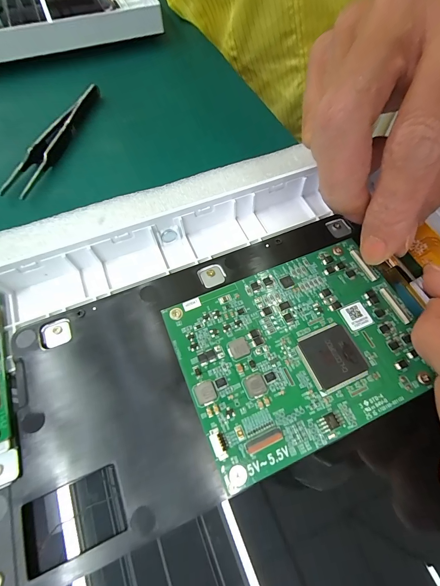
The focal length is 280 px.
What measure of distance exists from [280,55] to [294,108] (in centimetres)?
5.4

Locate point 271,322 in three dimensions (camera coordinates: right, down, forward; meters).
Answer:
(0.021, 0.012, 0.114)

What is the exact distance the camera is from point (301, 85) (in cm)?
31.3

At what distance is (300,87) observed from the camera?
31.5cm

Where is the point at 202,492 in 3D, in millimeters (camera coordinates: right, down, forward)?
(-6, 66, 92)

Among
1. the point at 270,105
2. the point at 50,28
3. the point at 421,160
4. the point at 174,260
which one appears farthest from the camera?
the point at 270,105

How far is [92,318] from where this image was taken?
0.398ft

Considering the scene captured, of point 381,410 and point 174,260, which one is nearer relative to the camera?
point 381,410

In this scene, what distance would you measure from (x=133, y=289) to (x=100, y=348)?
1.12 inches

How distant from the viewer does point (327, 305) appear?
11.6cm

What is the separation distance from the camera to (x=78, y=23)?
23.9 cm

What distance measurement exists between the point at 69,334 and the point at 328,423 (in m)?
0.108

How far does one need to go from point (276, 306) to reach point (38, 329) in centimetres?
10.0

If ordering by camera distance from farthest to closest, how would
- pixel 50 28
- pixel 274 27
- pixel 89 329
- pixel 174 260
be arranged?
pixel 274 27 → pixel 50 28 → pixel 174 260 → pixel 89 329

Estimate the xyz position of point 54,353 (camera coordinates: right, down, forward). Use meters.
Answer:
(-0.066, 0.025, 0.115)

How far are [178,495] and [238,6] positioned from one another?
1.205 feet

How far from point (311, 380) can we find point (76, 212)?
0.489 ft

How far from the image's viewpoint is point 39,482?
94 mm

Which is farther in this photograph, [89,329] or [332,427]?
[89,329]

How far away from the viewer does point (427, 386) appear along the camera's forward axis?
0.330 feet

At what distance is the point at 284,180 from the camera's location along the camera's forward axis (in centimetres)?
14.4

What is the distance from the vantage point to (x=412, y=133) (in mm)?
89
